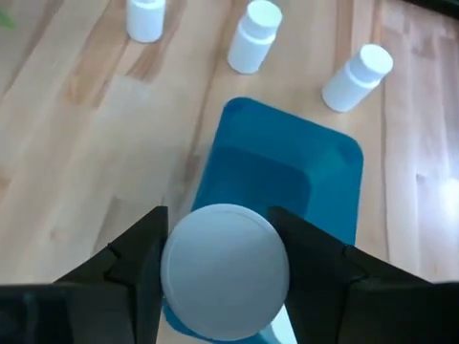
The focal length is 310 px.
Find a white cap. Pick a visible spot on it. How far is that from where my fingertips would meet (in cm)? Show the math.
Where the fingertips would meet: pixel (225, 223), depth ≈ 10.9 cm
White cap: pixel (226, 261), depth ≈ 8.1 cm
Ahead = object depth - fingertip depth = 8.1 - 10.9 = -2.8 cm
Right of the fingertips ≈ -0.3 cm
Down from the fingertips ≈ 0.5 cm
Total distance = sqrt(ahead^2 + right^2 + down^2) = sqrt((-2.8)^2 + (-0.3)^2 + 0.5^2) = 2.9 cm
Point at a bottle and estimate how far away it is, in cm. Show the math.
Position in the image: (261, 19)
Opposite edges: (237, 28), (270, 45)
Size in the image = sqrt((270 - 237)^2 + (45 - 28)^2) = 37 px
True size ≈ 3.7 cm
Depth = focal length * true size / size in the image = 310 * 3.7 / 37 = 31.0 cm
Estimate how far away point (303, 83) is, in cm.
36.8
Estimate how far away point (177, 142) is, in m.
0.312
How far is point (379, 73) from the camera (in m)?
0.300
